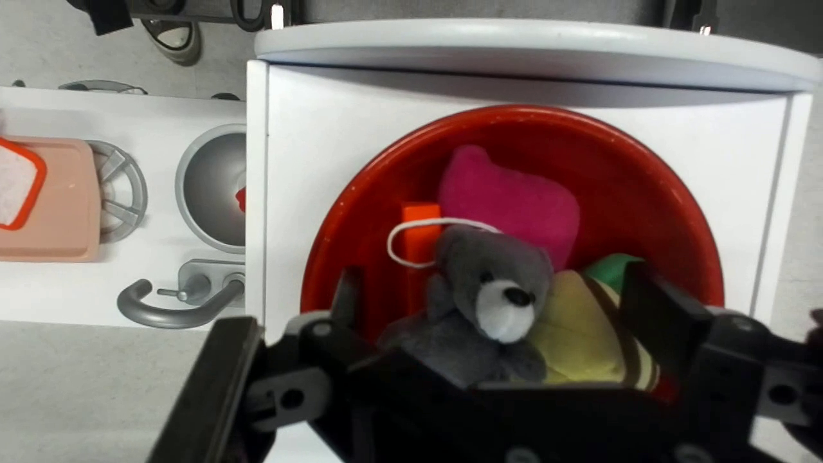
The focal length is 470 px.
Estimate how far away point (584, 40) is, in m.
0.163
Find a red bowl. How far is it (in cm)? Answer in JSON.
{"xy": [641, 216], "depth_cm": 19.3}
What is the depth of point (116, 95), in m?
0.579
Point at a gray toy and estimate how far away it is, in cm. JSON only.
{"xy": [461, 336], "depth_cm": 16.0}
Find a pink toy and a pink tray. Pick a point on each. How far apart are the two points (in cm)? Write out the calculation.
Pink toy: at (512, 200), depth ≈ 18.6 cm
Pink tray: at (58, 235), depth ≈ 57.3 cm
Offset across the image ≈ 46.7 cm
Depth offset = 57.3 - 18.6 = 38.7 cm
Total distance = √(offset across the image² + depth offset²) = √(46.7² + 38.7²) = 60.7 cm
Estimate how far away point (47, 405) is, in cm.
111.5
